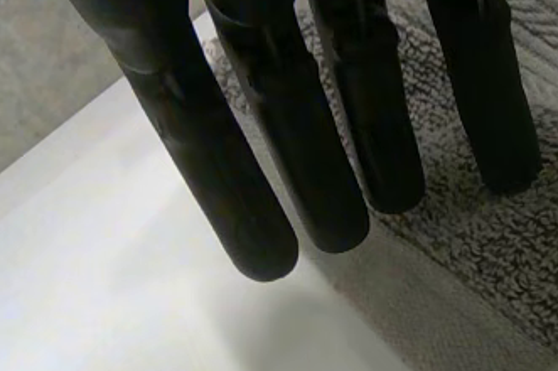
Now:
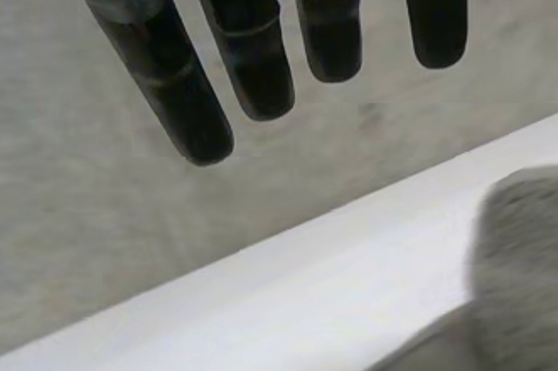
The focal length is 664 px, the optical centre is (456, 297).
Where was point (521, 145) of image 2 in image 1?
out of view
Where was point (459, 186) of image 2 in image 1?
out of view
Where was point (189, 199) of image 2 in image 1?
out of view
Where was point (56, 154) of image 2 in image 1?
out of view
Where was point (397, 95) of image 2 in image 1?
out of view
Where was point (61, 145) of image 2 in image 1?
out of view
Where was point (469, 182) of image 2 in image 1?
out of view
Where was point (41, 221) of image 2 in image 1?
out of view
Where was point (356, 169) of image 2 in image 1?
out of view
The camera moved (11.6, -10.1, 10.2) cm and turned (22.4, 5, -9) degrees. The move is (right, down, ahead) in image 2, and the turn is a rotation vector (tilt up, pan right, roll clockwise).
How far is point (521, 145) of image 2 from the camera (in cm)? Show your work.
Same point in image 1: out of view, so can't triangulate
Depth by eye ≈ 70.1 cm
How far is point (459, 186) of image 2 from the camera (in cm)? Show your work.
Same point in image 1: out of view, so can't triangulate
Depth by eye ≈ 62.6 cm
